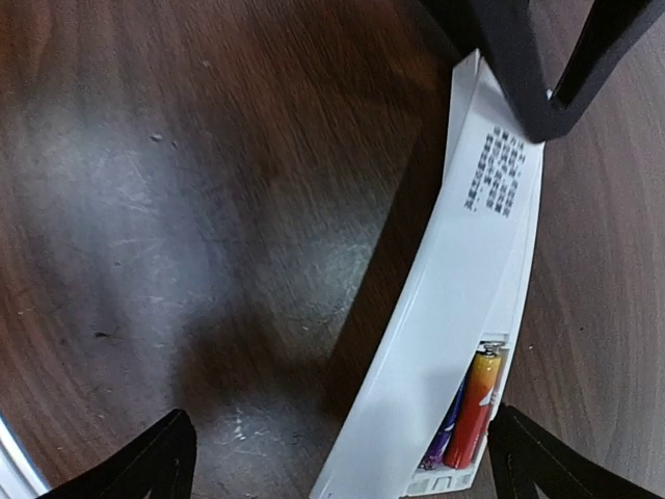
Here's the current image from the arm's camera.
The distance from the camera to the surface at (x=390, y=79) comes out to 4.5 in.
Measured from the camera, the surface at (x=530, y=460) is 2.7 in away.
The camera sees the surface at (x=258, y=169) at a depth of 4.3 in.
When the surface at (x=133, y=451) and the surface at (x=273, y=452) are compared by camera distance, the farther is the surface at (x=273, y=452).
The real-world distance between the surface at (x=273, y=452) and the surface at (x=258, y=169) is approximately 4.0 in.
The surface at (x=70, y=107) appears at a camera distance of 3.9 in.
